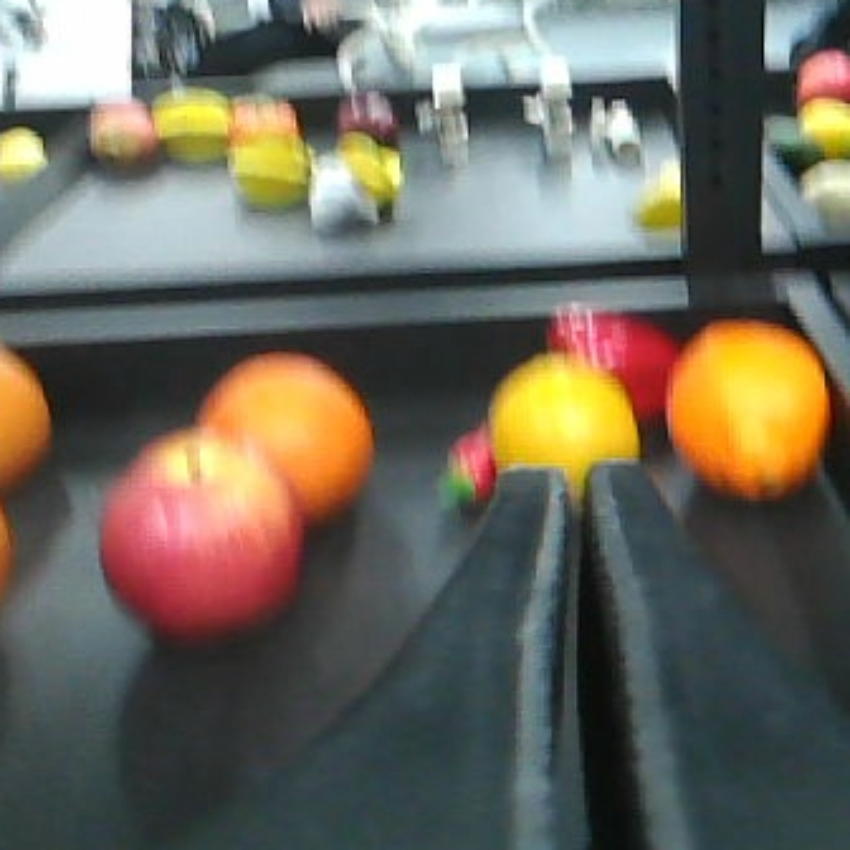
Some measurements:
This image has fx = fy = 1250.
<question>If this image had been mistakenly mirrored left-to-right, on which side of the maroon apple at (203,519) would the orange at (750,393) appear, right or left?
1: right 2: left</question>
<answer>2</answer>
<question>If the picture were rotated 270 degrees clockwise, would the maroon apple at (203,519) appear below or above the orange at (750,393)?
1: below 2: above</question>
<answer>1</answer>
